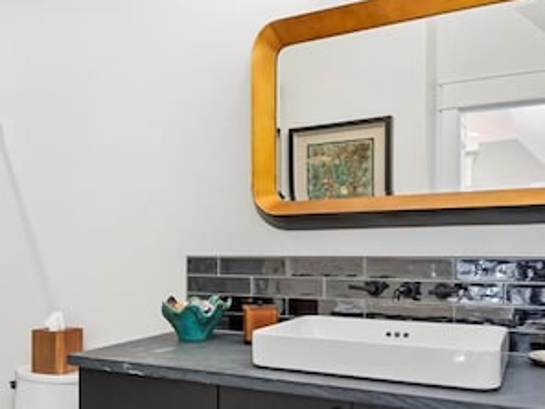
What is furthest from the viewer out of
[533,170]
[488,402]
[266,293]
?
[266,293]

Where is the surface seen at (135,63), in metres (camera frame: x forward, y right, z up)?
(2.30, -0.52, 0.53)

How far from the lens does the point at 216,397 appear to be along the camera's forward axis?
138 cm

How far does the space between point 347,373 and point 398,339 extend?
0.41m

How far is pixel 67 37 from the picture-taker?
2468 mm

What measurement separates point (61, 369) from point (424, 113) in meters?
1.58

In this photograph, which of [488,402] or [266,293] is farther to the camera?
[266,293]

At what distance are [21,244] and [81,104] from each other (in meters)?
0.65

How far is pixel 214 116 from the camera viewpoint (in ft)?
6.95

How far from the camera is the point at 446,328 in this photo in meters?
1.63

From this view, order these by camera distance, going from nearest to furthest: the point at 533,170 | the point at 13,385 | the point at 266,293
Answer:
the point at 533,170 < the point at 266,293 < the point at 13,385

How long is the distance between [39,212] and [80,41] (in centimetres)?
72

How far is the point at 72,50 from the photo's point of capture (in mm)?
2452

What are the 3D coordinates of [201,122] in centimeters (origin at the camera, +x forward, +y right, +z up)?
(214, -26, 29)

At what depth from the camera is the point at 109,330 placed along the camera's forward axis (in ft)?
7.36

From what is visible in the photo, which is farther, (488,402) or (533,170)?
(533,170)

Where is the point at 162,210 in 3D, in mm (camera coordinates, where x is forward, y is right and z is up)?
(2184, -408, -30)

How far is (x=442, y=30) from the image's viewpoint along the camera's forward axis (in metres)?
1.80

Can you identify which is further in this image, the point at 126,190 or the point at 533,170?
the point at 126,190

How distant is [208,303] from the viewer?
6.20 feet

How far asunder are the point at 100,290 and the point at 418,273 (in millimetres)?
1251

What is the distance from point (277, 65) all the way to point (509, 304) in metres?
1.07

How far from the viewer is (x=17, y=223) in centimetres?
251
